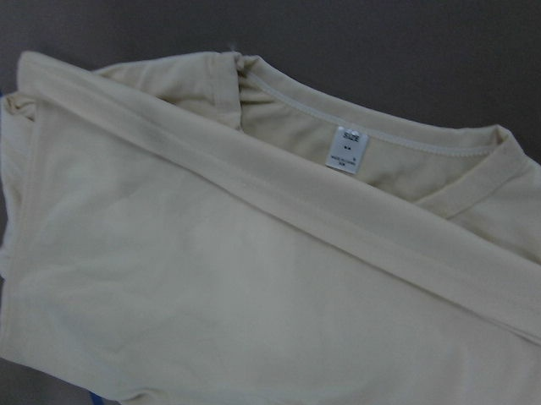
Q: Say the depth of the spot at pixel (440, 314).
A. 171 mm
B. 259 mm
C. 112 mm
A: B. 259 mm
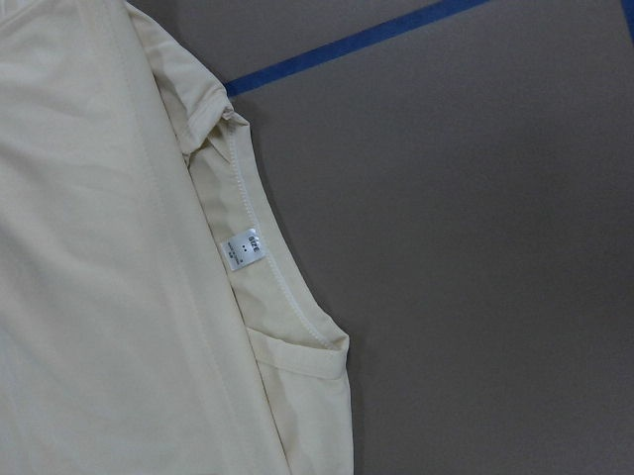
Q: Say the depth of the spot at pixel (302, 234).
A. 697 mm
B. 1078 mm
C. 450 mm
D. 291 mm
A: D. 291 mm
